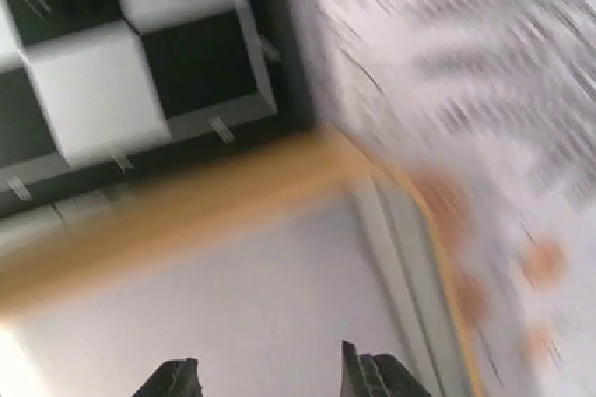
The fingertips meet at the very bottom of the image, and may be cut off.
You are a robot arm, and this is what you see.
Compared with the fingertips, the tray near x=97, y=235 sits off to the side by 6 cm left.
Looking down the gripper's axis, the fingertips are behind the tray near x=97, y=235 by 8 cm.
